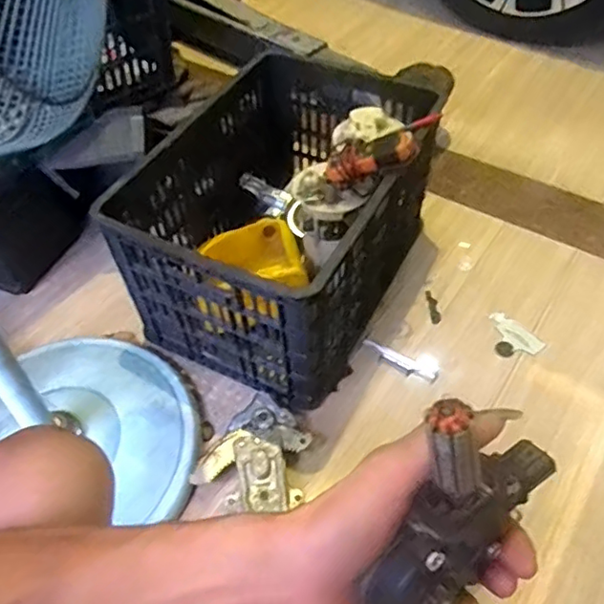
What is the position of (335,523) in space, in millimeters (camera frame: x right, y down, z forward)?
(16, 103, 276)

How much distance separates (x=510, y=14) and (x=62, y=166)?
115.5cm

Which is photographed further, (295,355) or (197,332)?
(197,332)

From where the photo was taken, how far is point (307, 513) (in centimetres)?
28.4

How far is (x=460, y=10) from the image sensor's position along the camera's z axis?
1.575m

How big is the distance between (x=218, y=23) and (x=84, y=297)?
862 millimetres

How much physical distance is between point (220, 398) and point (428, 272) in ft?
1.391

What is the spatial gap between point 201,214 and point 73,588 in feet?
2.655

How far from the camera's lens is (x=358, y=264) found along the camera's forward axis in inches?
32.45

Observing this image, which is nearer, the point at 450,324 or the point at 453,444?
the point at 453,444

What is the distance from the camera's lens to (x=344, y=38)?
165.5cm

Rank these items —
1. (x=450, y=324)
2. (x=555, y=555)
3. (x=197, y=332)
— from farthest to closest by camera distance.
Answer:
(x=450, y=324) > (x=197, y=332) > (x=555, y=555)

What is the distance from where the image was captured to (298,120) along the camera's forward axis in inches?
43.43

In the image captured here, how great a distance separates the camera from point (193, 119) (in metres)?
0.917

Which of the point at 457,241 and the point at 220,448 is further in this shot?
the point at 457,241

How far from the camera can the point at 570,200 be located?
1.116 m

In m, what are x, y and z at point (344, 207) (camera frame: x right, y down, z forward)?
(0.061, -0.135, 0.850)

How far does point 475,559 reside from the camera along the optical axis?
0.304 m

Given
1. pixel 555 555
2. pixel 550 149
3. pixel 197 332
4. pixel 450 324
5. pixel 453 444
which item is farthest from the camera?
pixel 550 149

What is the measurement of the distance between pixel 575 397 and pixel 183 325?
1.949ft

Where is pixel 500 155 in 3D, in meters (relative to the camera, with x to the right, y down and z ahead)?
(0.421, -0.312, 1.258)

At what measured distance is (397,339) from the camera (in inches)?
37.98

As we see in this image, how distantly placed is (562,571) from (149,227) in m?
0.736
